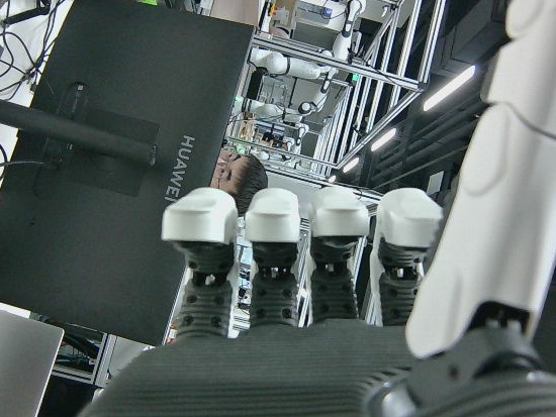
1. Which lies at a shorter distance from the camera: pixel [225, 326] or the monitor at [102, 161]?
pixel [225, 326]
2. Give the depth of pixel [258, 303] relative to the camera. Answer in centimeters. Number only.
18.4
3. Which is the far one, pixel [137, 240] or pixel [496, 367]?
pixel [137, 240]
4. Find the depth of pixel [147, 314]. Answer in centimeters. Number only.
68.9
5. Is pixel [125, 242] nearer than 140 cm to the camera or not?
yes
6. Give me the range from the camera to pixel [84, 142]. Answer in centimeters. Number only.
65.9
